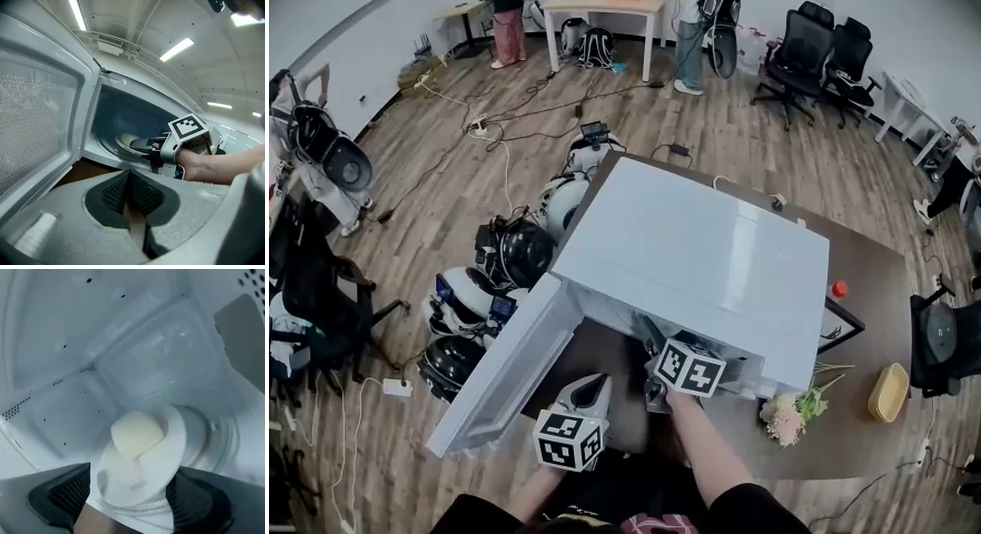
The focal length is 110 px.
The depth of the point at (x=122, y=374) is 31 cm.
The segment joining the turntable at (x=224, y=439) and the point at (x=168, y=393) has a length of 19 cm.
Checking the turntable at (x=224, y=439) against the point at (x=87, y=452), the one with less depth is the turntable at (x=224, y=439).
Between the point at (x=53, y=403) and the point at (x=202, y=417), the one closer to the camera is the point at (x=202, y=417).
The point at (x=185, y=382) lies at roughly 25 cm from the camera.
